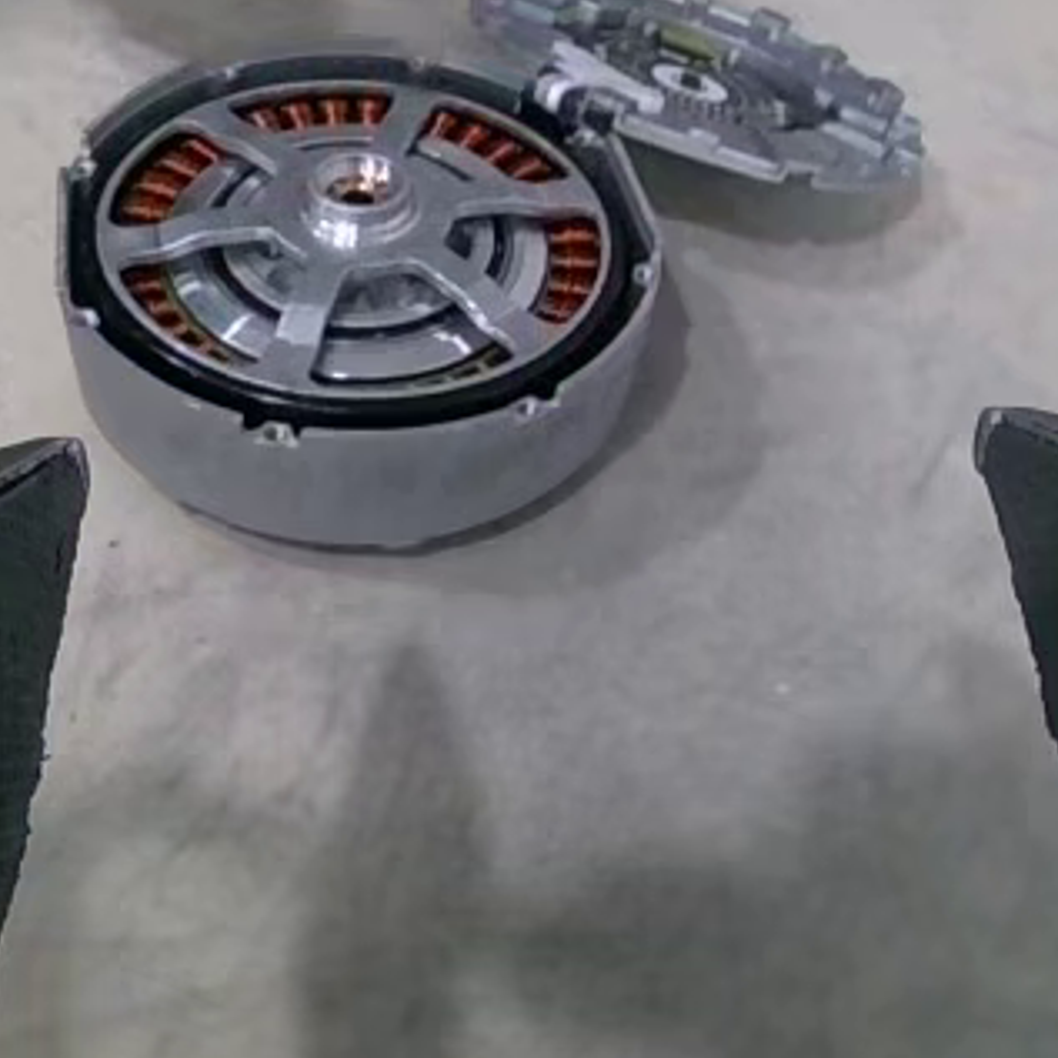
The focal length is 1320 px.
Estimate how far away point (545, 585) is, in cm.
19.2
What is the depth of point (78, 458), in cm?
10.2
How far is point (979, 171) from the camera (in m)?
0.261
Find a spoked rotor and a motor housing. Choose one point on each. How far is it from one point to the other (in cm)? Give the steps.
Spoked rotor: pixel (365, 241), depth ≈ 20.7 cm
Motor housing: pixel (251, 458), depth ≈ 18.1 cm
Difference in the image plane ≈ 3.6 cm
Depth difference = 20.7 - 18.1 = 2.6 cm
Distance = √(difference in the image plane² + depth difference²) = √(3.6² + 2.6²) = 4.4 cm
